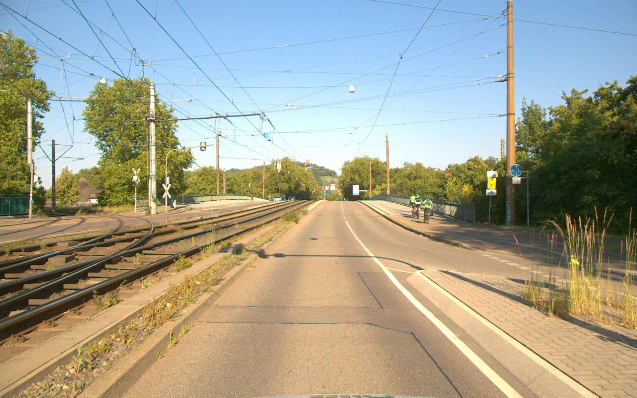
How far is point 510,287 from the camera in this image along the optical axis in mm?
8771

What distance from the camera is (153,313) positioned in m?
6.16

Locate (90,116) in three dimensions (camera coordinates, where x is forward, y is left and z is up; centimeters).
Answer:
(6057, 2636, 853)

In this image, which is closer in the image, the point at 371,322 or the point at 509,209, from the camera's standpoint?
the point at 371,322

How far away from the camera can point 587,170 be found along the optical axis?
2643 cm

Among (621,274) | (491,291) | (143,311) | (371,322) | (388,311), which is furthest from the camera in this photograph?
(621,274)

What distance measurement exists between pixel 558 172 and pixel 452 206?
13938mm

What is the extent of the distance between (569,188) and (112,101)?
163ft

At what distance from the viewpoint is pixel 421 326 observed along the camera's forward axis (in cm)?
672

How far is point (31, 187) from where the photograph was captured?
37.4 meters

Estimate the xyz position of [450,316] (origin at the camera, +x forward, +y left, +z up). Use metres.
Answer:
(7.29, -1.73, -1.56)

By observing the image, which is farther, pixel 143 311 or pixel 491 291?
pixel 491 291

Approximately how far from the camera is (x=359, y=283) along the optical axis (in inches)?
405

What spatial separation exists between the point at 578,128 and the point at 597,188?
280 cm

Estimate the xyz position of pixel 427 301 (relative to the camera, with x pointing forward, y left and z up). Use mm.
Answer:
(8504, -1648, -1600)

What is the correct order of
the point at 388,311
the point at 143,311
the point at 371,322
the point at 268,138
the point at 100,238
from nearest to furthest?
the point at 143,311, the point at 371,322, the point at 388,311, the point at 100,238, the point at 268,138

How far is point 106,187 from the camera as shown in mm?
61540

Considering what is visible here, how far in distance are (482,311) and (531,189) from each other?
2477 cm

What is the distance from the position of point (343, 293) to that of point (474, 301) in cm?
233

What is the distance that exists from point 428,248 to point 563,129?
1180 cm

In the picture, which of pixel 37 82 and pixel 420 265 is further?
pixel 37 82

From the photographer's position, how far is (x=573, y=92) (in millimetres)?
27519

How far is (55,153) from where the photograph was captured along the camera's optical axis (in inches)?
2364
